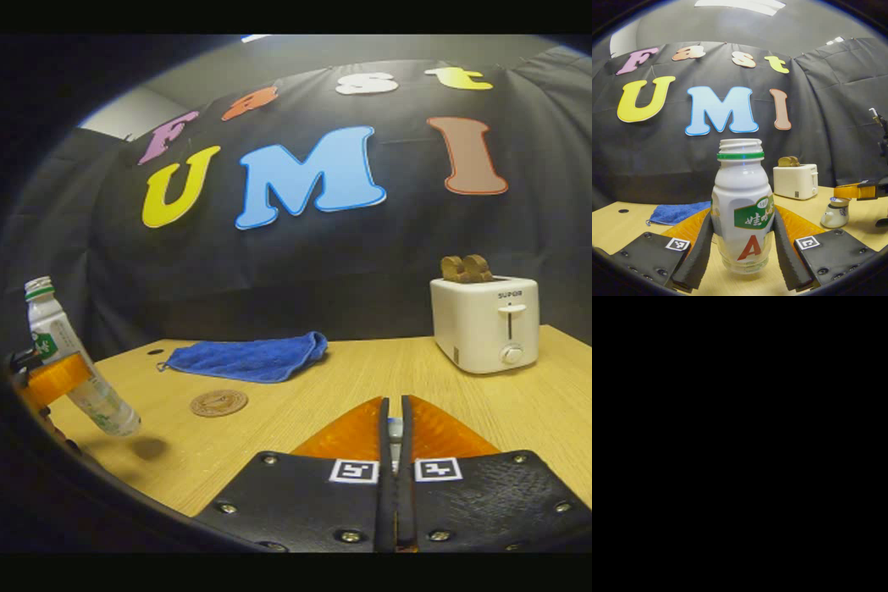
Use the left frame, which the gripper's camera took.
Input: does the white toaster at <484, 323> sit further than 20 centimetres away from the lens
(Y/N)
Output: Y.
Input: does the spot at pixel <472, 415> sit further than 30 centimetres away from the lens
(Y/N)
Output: N.
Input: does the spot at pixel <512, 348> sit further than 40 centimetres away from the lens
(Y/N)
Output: N.
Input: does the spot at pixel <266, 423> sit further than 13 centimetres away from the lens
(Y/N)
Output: Y.
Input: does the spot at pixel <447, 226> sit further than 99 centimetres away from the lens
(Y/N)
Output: N.
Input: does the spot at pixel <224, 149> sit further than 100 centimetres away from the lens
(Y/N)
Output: N.
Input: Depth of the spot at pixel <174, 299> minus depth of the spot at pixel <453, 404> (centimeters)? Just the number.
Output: 51.3
